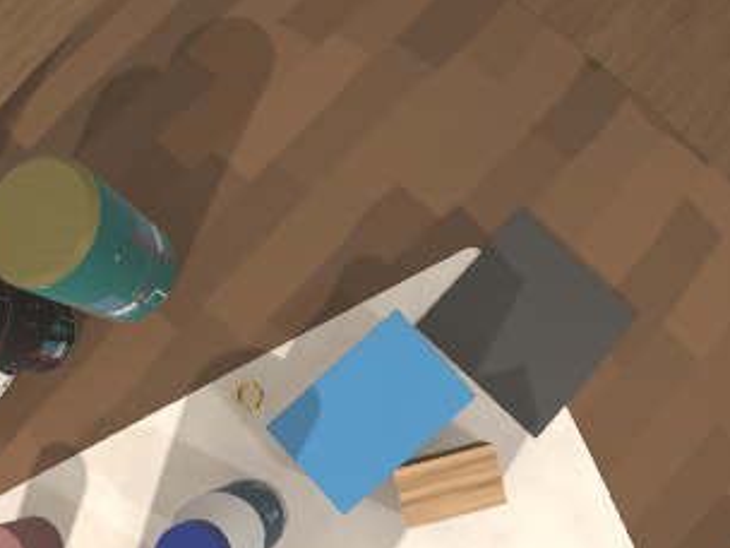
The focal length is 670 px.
Let me check the distance from the block @ (371, 412) to the can @ (75, 241).
[a] 7.1 cm
[b] 10.6 cm
[c] 4.8 cm
[d] 15.9 cm
d
What is the true 3D distance from pixel (443, 87) to pixel (467, 49)?
[a] 3.5 cm
[b] 2.1 cm
a
what's the real distance pixel (671, 99) to the tile @ (527, 323)
[a] 161.2 cm
[b] 90.3 cm
b
What's nearer the camera in this picture, the can @ (75, 241) or the nut @ (241, 402)?
[a] the can
[b] the nut
a
